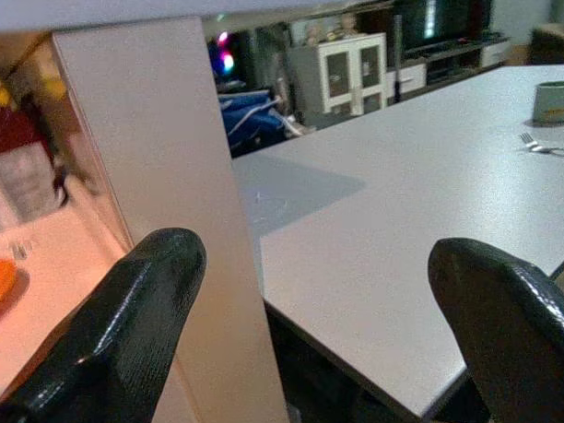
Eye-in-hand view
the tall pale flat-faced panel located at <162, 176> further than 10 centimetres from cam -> Yes.
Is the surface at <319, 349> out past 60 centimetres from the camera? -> No.
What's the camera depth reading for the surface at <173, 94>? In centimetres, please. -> 24.6 centimetres.
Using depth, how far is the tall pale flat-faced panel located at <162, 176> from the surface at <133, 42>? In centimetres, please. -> 8.4 centimetres.
